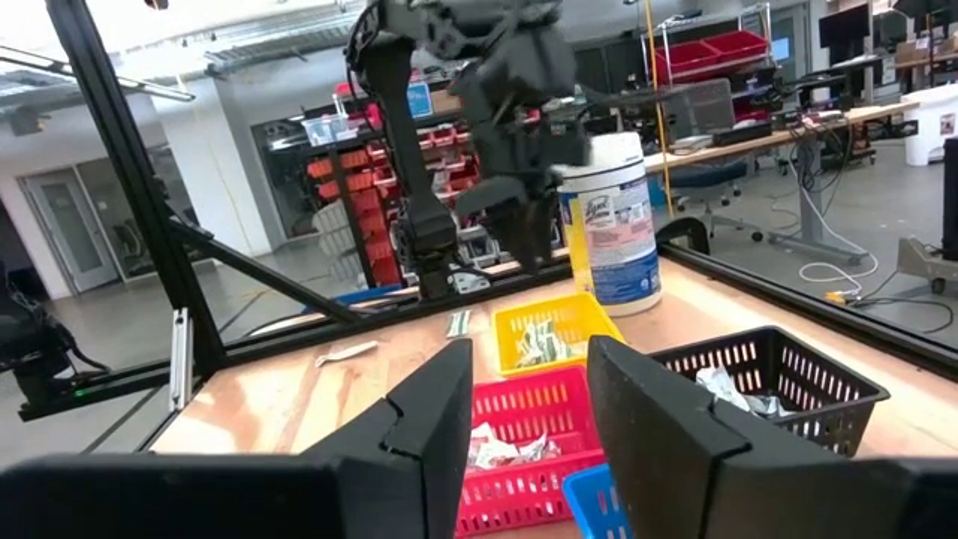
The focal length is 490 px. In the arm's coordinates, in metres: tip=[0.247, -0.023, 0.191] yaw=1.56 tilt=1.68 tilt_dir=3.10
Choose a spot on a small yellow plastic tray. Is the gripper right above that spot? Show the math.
Small yellow plastic tray: at (574, 312)
Going straight down, the gripper lands: below the image
Error right in the image: about 0.060 m
Error up in the image: about 0.405 m
Image right, in the arm's axes = (cos(yaw), sin(yaw)) = (cos(1.56), sin(1.56)) = (0.011, 1.000)
Image up, in the arm's axes = (-sin(yaw), cos(yaw)) = (-1.000, 0.011)
Move = error right * image right + error up * image up = 0.060 * (0.011, 1.000) + 0.405 * (-1.000, 0.011) = (-0.404, 0.064) m
Goal = tip + move = (0.247, -0.023) + (-0.404, 0.064) = (-0.157, 0.041) m
Distance to move = sqrt((-0.404)^2 + 0.064^2) = 0.409 m
Lined up (within 0.02 m)? 0.409 >= 0.02, so no
